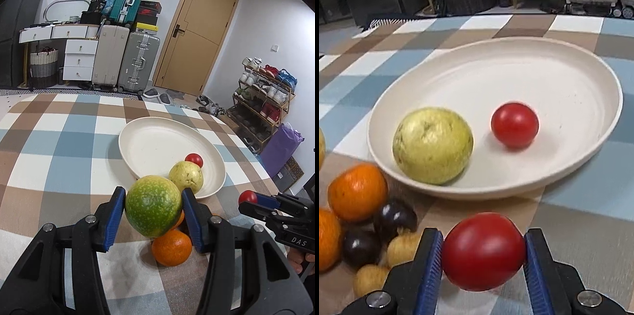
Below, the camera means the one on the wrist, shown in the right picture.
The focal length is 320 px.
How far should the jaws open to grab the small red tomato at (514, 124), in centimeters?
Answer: The real-world width of the small red tomato at (514, 124) is close to 3.3 centimeters.
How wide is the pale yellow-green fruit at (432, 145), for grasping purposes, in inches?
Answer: To grasp the pale yellow-green fruit at (432, 145), the gripper must open about 1.9 inches.
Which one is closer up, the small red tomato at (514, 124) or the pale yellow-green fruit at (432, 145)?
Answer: Of the pale yellow-green fruit at (432, 145) and the small red tomato at (514, 124), the one nearer the lens is the pale yellow-green fruit.
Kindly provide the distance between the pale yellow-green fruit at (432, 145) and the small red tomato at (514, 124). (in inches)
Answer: The segment joining the pale yellow-green fruit at (432, 145) and the small red tomato at (514, 124) has a length of 2.3 inches.
